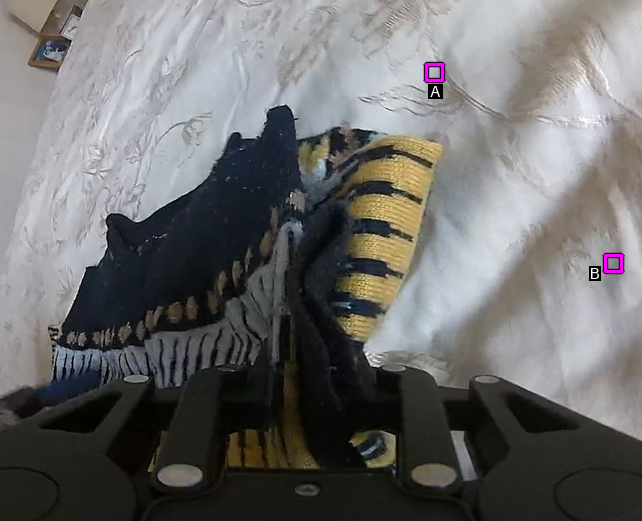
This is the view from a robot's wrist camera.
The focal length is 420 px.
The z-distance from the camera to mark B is 0.112 m.
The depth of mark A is 0.172 m.
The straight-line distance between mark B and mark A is 0.110 m.
